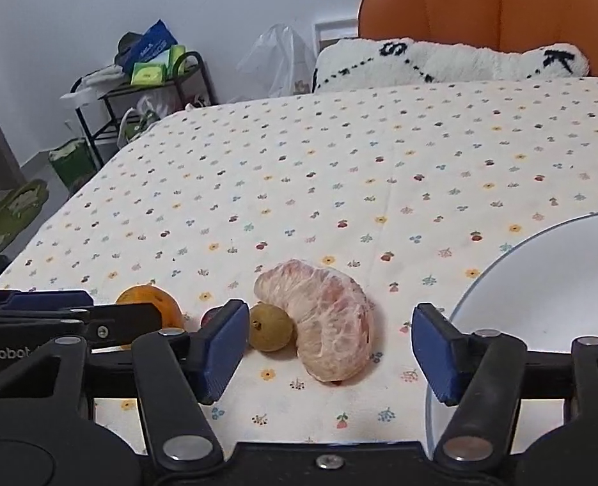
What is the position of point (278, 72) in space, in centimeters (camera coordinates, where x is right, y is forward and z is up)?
(-7.5, 157.0, 58.4)

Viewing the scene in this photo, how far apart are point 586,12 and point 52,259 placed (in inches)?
28.16

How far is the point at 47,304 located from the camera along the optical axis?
0.226 metres

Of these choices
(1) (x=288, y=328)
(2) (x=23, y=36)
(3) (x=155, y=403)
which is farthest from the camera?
(2) (x=23, y=36)

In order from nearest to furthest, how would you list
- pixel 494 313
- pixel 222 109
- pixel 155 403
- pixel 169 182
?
pixel 155 403, pixel 494 313, pixel 169 182, pixel 222 109

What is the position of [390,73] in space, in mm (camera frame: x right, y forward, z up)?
(143, 708, 266)

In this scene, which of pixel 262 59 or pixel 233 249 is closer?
pixel 233 249

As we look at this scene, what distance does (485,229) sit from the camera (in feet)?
0.917

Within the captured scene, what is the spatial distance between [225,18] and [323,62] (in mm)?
1148

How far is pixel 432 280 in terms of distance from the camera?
10.25 inches

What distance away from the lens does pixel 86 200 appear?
0.446 meters

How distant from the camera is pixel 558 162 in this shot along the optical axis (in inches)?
12.07

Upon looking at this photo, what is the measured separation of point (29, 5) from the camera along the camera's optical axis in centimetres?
191.3

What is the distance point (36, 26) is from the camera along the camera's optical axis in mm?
1989

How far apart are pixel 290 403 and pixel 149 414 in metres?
0.164

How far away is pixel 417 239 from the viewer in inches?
11.37

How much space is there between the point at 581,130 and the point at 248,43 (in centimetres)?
166.6

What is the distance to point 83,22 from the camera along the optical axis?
1913mm

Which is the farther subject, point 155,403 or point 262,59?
point 262,59

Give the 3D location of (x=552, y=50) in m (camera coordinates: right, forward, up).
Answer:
(0.352, 0.557, 0.264)

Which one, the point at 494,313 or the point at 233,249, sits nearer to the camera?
the point at 494,313

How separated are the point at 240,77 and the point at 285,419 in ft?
6.096

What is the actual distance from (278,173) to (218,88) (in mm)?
1706
